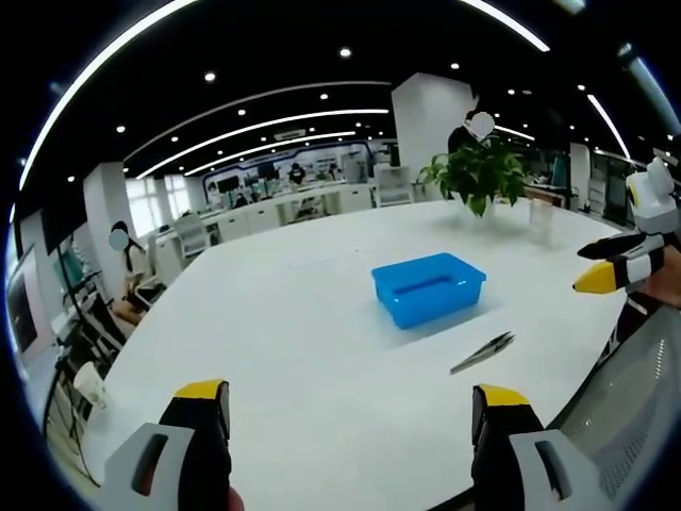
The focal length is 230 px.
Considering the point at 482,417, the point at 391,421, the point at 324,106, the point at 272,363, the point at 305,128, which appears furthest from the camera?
the point at 305,128

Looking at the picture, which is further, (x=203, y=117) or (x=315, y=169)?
(x=315, y=169)

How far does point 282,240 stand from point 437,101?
318.4 centimetres

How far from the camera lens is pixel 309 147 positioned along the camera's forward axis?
4639 millimetres

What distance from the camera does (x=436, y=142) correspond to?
2.634 m

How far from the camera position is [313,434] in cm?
19.0

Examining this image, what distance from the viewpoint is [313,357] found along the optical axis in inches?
11.66

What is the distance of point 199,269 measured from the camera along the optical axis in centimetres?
70.9

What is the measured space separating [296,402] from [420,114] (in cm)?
368.2

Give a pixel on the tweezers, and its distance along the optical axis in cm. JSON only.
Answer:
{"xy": [481, 352], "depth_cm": 25.2}

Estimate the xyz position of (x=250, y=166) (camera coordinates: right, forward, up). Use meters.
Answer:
(-2.438, 4.440, 2.620)

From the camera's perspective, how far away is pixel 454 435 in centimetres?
16.5

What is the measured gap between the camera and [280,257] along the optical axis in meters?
0.680

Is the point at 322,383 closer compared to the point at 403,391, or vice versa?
the point at 403,391

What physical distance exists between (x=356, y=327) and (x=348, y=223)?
2.244 ft

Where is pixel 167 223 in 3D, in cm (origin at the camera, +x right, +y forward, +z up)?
(-428.8, 374.3, 125.7)

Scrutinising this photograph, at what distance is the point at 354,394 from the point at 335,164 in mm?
5472

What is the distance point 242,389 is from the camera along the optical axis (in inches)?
9.75
